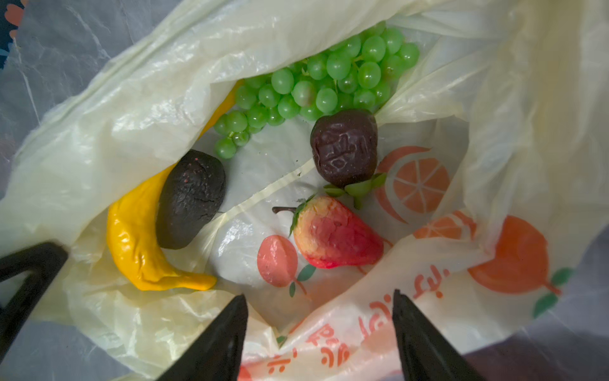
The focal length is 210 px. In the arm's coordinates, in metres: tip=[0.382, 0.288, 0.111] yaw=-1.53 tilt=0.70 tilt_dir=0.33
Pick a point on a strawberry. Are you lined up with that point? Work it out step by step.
Strawberry: at (335, 240)
Going straight down, the gripper lands at: (340, 270)
Gap right in the image: about 0.003 m
Gap up in the image: about 0.025 m
Image right, in the arm's axes = (cos(yaw), sin(yaw)) = (cos(-1.53), sin(-1.53)) = (0.041, -0.999)
Image up, in the arm's axes = (-sin(yaw), cos(yaw)) = (0.999, 0.041)
Move = gap right * image right + gap up * image up = 0.003 * (0.041, -0.999) + 0.025 * (0.999, 0.041) = (0.025, -0.002) m
New position = tip + move = (0.382, 0.288) + (0.025, -0.002) = (0.407, 0.286) m
Distance to move = sqrt(0.025^2 + (-0.002)^2) = 0.025 m
Lined up (within 0.02 m)? 0.025 >= 0.02, so no
